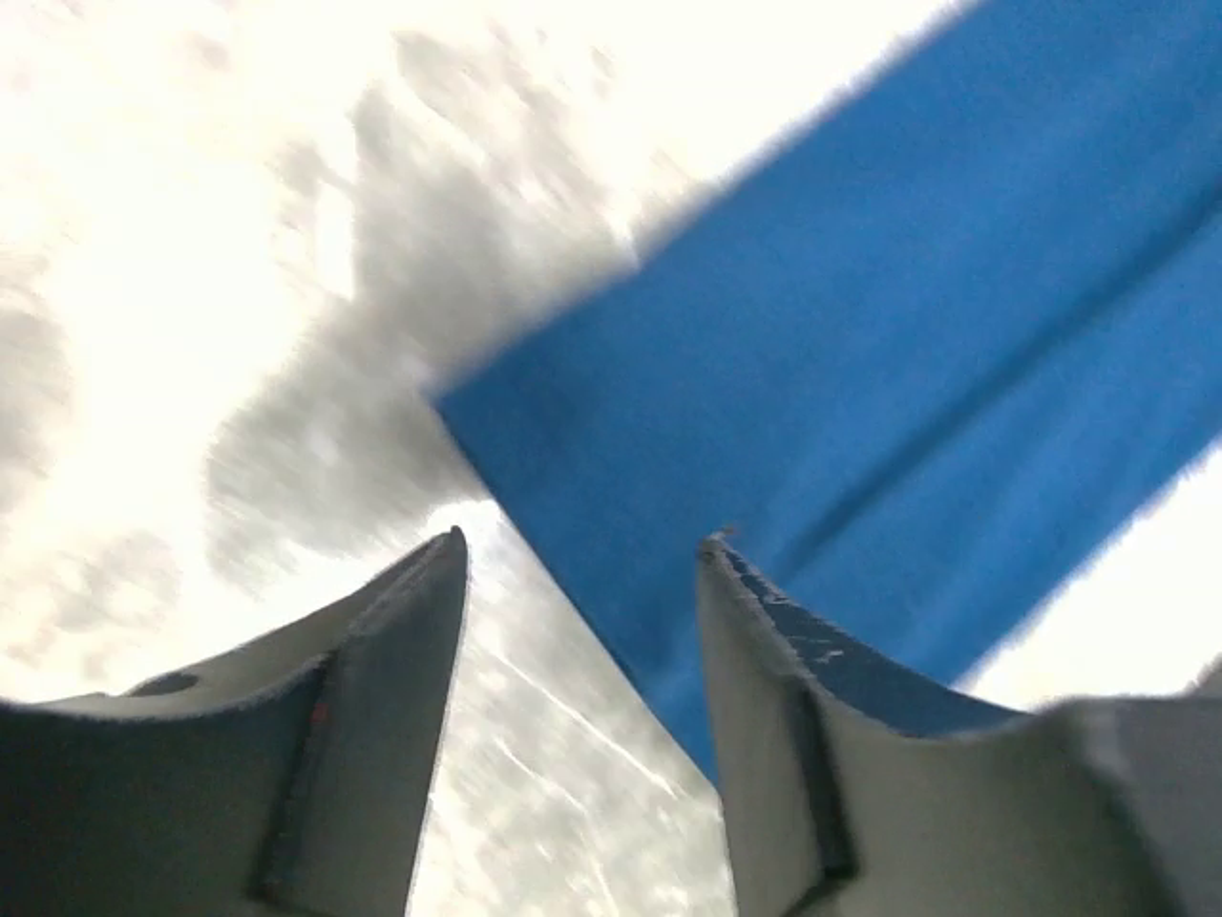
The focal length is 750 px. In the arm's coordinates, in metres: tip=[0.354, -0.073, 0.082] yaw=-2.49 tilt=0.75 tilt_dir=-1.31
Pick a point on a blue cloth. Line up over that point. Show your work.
Blue cloth: at (923, 358)
Where the gripper would land: (506, 477)
Error right in the image ≈ 0.141 m
Error up in the image ≈ 0.033 m
Image right, in the arm's axes = (cos(yaw), sin(yaw)) = (cos(-2.49), sin(-2.49)) = (-0.795, -0.606)
Image up, in the arm's axes = (-sin(yaw), cos(yaw)) = (0.606, -0.795)
Move = error right × image right + error up × image up = 0.141 × (-0.795, -0.606) + 0.033 × (0.606, -0.795) = (-0.092, -0.112) m
Goal = tip + move = (0.354, -0.073) + (-0.092, -0.112) = (0.262, -0.185) m
Length of the move = √((-0.092)² + (-0.112)²) = 0.145 m
Lined up before moving (within 0.02 m)? 0.145 ≥ 0.02, so no
